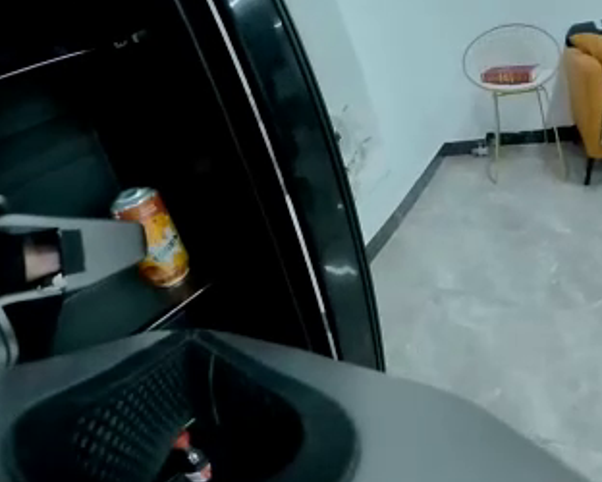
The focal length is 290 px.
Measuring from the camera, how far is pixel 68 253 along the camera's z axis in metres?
0.089

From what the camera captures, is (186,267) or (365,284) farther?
(186,267)

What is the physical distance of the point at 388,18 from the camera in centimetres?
130.2

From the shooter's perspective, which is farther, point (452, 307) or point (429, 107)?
point (429, 107)

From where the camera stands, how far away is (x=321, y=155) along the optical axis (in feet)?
0.736

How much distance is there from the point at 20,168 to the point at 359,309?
50.0cm

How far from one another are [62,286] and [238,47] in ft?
0.629

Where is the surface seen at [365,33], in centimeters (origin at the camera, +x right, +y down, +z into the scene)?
(33.6, -87.1, 112.5)

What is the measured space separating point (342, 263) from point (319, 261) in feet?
0.068

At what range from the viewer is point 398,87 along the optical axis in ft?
4.464

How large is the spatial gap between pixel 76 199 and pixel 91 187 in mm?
33

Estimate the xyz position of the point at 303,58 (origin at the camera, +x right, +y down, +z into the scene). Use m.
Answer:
(0.009, -0.133, 0.195)

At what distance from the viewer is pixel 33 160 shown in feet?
1.012

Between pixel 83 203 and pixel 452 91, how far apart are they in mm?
2129

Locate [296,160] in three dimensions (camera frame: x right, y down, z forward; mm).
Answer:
(-2, -61, 221)

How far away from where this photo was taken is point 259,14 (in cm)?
17.3

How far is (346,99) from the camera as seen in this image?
107.7 cm

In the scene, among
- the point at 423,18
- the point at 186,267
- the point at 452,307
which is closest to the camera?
the point at 186,267

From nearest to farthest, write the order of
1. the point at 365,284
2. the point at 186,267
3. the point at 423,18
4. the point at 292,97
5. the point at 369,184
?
1. the point at 292,97
2. the point at 365,284
3. the point at 186,267
4. the point at 369,184
5. the point at 423,18

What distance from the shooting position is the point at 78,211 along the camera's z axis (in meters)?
0.374

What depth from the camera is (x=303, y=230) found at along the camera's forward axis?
9.93 inches

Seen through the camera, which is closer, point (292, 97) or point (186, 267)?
point (292, 97)
